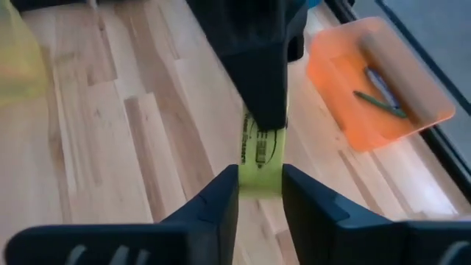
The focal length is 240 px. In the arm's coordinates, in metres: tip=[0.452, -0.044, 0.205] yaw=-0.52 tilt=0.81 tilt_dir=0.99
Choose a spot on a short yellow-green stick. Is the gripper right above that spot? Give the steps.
Short yellow-green stick: at (262, 159)
Going straight down, the gripper lands at: (263, 173)
Error right in the picture ≈ -0.001 m
Error up in the picture ≈ 0.003 m
Picture right, in the arm's axes = (cos(yaw), sin(yaw)) = (cos(-0.52), sin(-0.52)) = (0.868, -0.497)
Picture up, in the arm's axes = (-sin(yaw), cos(yaw)) = (0.497, 0.868)
Move = error right × picture right + error up × picture up = -0.001 × (0.868, -0.497) + 0.003 × (0.497, 0.868) = (0.001, 0.003) m
Target = tip + move = (0.452, -0.044) + (0.001, 0.003) = (0.453, -0.041) m
Distance to move = √(0.001² + 0.003²) = 0.003 m
Lined up (within 0.02 m)? 0.003 < 0.02, so yes
